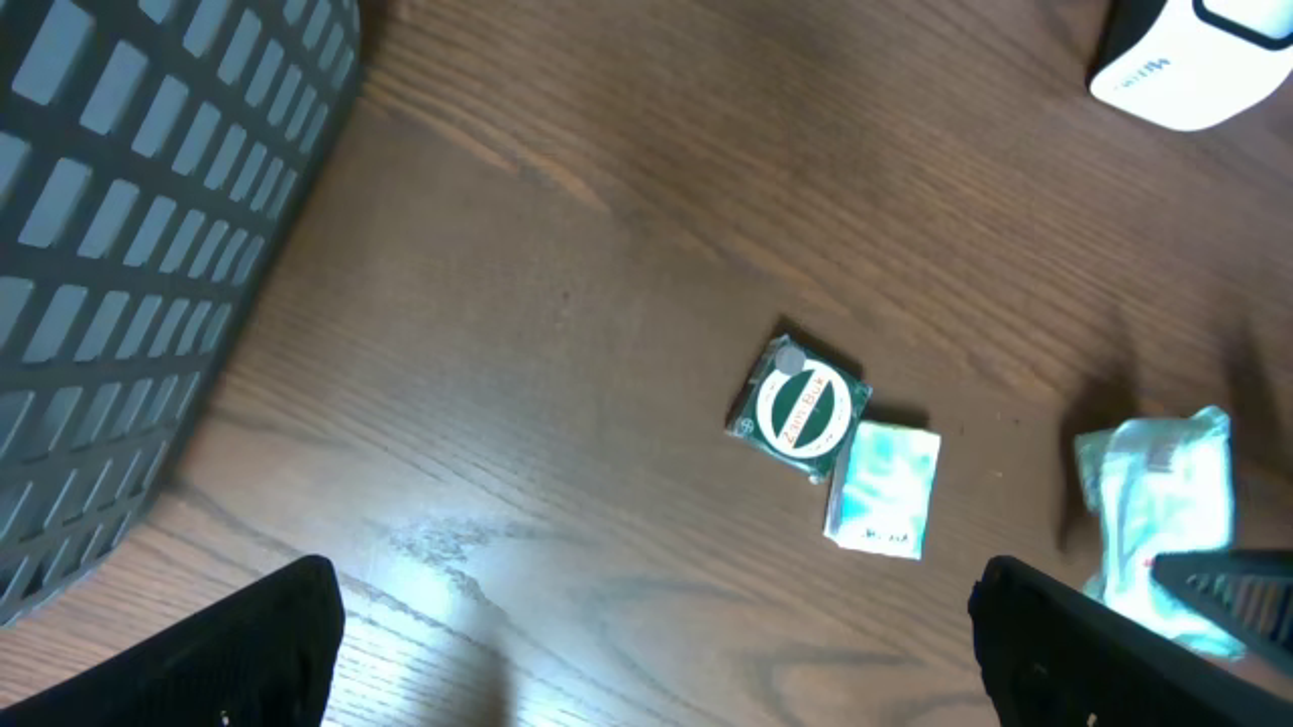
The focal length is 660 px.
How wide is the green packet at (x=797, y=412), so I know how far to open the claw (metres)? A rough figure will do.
0.07
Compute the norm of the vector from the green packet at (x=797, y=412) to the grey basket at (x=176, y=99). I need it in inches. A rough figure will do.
12
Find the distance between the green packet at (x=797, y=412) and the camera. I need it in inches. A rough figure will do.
15
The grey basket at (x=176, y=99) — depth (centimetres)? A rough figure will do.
21
